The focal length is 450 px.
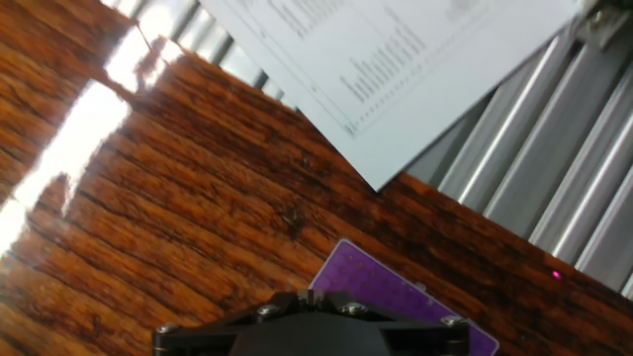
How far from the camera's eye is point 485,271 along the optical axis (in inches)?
13.26

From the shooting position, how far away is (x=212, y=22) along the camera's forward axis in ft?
1.198

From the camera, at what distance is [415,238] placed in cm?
34.1

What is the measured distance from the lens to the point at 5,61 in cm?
36.9

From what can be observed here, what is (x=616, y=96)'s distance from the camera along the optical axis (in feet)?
1.132

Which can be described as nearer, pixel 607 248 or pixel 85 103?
pixel 607 248

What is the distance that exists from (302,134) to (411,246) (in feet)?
0.396

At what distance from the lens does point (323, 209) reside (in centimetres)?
34.5

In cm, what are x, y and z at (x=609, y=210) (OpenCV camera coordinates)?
(21.9, 2.7, 33.8)

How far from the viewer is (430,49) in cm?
35.3

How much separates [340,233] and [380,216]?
0.109 feet

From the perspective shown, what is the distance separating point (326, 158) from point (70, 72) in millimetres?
220

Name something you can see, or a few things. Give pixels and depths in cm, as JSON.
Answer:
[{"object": "purple block", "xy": [397, 296], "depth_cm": 29.4}]

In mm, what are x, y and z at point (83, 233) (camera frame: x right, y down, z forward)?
(-185, 47, 352)

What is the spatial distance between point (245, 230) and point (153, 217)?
0.073 meters

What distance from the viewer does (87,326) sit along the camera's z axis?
34.6 centimetres

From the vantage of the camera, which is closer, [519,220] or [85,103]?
[519,220]

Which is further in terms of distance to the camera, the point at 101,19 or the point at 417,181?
the point at 101,19
